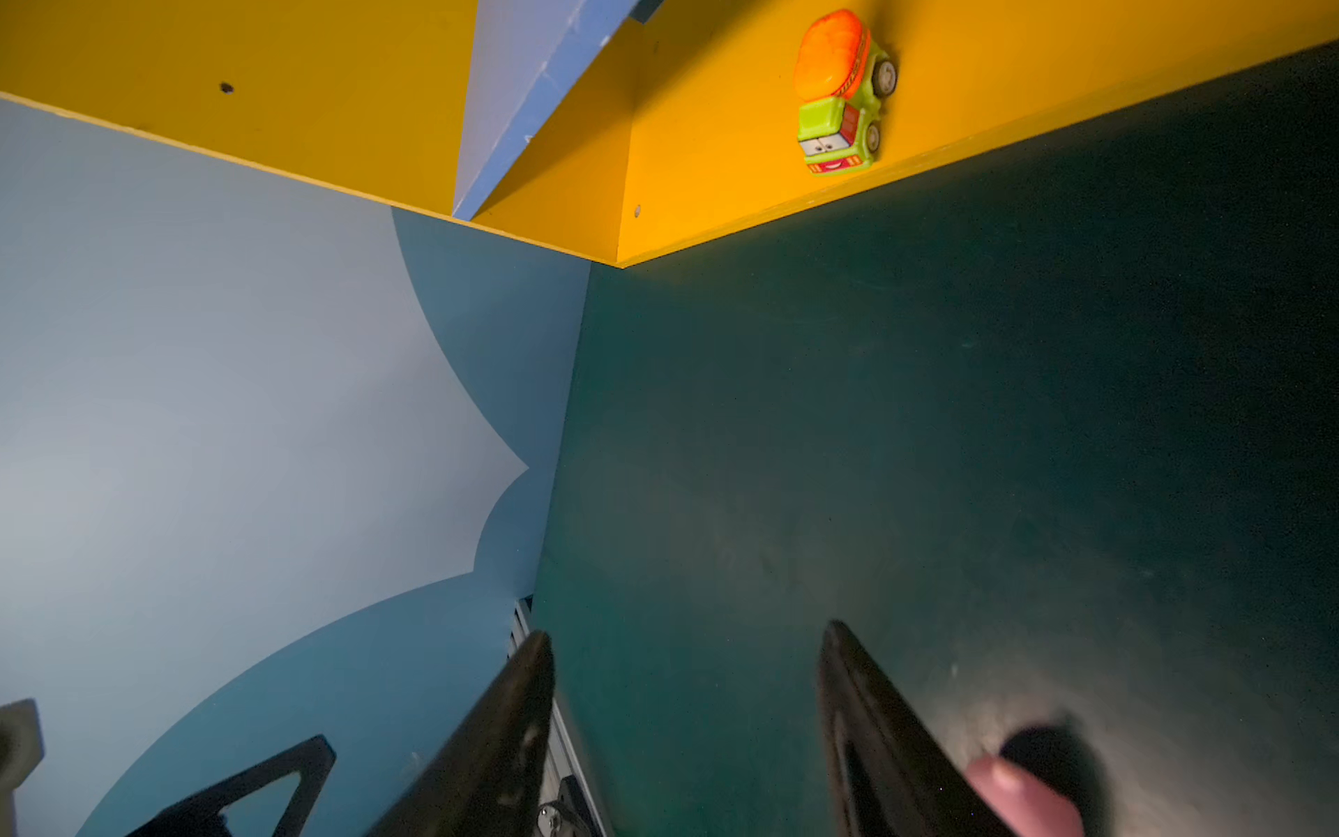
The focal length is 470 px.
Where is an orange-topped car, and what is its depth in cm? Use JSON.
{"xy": [844, 68], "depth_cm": 18.1}
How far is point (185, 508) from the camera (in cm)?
41.4
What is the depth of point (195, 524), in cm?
41.9
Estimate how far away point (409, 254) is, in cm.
45.0
